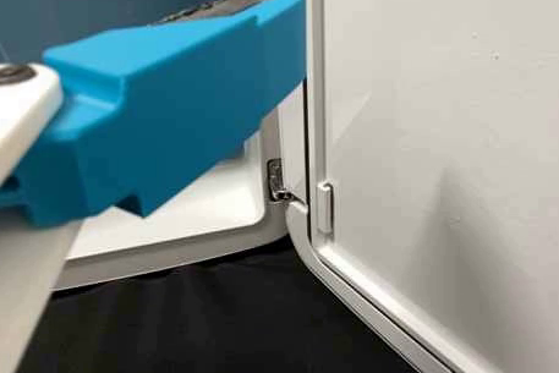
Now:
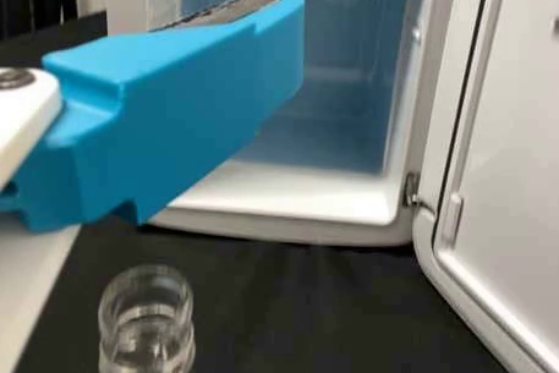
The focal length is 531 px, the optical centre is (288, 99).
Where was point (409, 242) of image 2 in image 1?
[285, 236]
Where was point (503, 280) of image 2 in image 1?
[390, 271]
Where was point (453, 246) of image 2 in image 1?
[332, 238]
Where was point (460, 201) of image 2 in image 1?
[329, 188]
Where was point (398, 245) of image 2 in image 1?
[275, 240]
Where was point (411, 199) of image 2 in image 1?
[278, 191]
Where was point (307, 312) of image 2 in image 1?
[175, 366]
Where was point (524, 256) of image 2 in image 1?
[407, 243]
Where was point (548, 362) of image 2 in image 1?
[455, 361]
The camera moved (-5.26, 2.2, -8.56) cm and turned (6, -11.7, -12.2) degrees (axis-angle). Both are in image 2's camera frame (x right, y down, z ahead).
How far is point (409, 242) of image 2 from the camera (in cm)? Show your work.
Match in image 1: (285, 236)
Lens distortion: small
Corrected for the turn = (285, 236) rotated by (-6, 11.7, 12.2) degrees = (359, 307)
Disparity in y = 307 - 242 = 65 px
Pixels from centre = 307 - 99 = 208 px
Depth = (focal length × move down - pixels from centre × move ahead) / disparity = (531 × 2.2 - 208 × (-8.56)) / 65 = (1168.2 - (-1780.48)) / 65 = 2948.68 / 65 = 45.4 cm
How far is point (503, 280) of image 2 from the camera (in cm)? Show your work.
Match in image 1: (390, 271)
Lens distortion: small
Corrected for the turn = (390, 271) rotated by (-6, 11.7, 12.2) degrees = (465, 379)
Disparity in y = 379 - 280 = 99 px
Pixels from centre = 379 - 99 = 280 px
Depth = (focal length × move down - pixels from centre × move ahead) / disparity = (531 × 2.2 - 280 × (-8.56)) / 99 = (1168.2 - (-2396.8)) / 99 = 3565 / 99 = 36.0 cm
